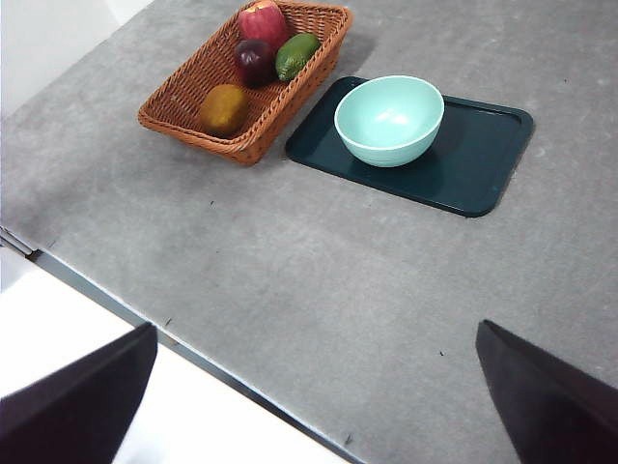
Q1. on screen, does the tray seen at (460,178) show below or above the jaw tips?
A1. above

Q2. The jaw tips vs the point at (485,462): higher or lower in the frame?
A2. higher

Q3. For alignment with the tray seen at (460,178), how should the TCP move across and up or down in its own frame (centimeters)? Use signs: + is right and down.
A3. +15.8, +4.8

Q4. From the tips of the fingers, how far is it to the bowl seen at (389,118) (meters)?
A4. 0.447

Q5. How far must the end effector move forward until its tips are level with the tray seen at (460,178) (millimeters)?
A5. 365

